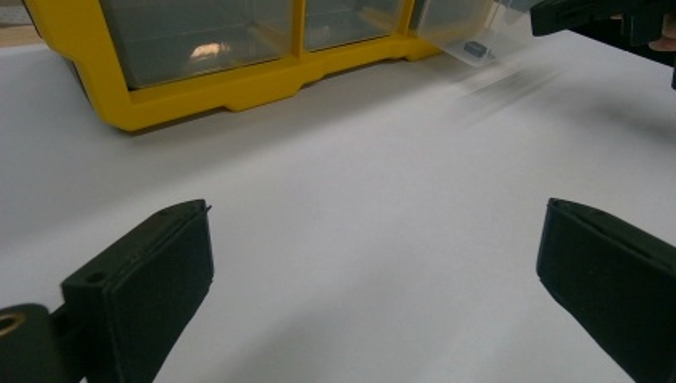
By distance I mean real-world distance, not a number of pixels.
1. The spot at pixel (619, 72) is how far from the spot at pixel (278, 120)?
around 41.2 cm
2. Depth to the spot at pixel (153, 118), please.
around 20.2 cm
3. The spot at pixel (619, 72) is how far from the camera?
around 40.0 cm
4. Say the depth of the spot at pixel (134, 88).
around 19.7 cm
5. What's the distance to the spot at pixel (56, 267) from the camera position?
around 14.4 cm
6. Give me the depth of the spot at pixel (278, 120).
around 24.1 cm
